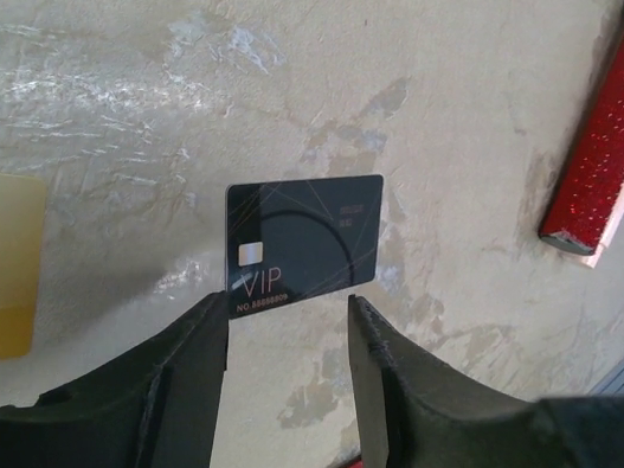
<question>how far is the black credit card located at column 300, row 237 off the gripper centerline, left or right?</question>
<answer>0.4 cm to the right</answer>
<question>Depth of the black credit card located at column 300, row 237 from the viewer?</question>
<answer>19.6 cm</answer>
